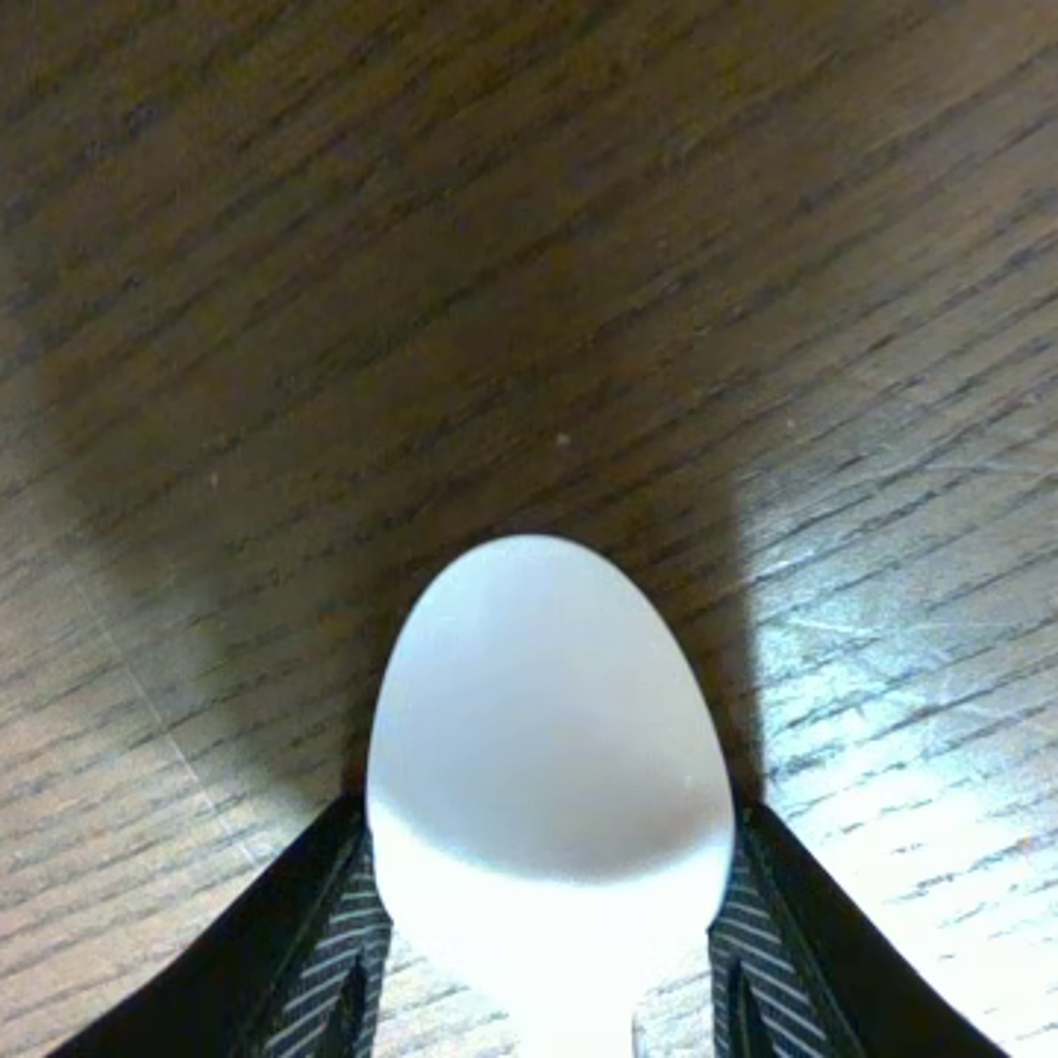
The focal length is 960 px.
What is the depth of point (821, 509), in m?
0.079
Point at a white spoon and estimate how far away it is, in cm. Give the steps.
Location: (548, 780)
Opposite edges: (368, 797), (730, 797)
Size in the image = 730 - 368 = 362 px
Physical size ≈ 3.4 cm
Depth = focal length · physical size / size in the image = 960 · 3.4 / 362 = 9.0 cm
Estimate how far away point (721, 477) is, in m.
0.078
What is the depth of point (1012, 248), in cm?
6.9
